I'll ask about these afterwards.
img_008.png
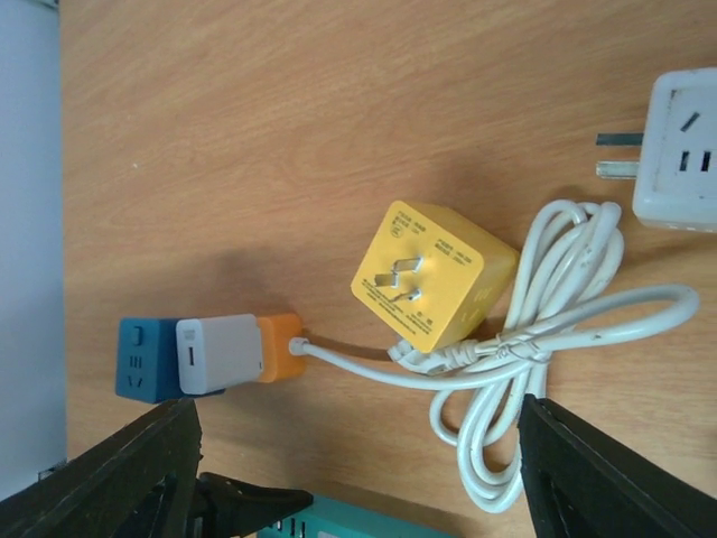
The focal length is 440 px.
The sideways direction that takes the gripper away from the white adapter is right.
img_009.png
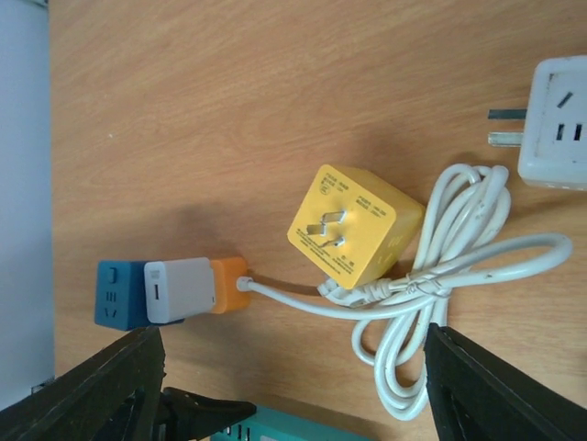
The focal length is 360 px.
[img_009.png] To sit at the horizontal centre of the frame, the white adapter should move right.
